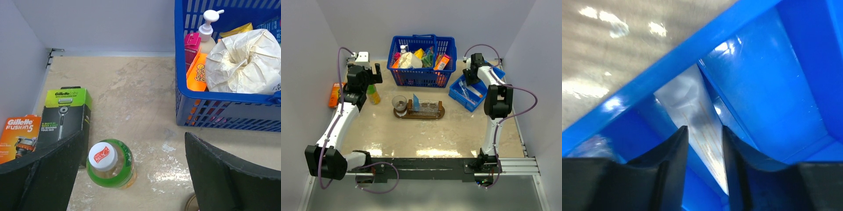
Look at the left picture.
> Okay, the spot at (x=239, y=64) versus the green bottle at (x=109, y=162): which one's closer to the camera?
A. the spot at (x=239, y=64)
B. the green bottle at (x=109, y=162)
B
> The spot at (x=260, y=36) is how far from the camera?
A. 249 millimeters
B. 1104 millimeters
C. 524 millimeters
A
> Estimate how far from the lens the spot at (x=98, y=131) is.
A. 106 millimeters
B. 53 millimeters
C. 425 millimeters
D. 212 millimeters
C
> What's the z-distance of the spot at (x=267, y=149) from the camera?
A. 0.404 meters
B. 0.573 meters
A
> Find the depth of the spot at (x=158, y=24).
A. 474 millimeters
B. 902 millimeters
A
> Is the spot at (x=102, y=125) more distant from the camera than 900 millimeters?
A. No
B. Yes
A
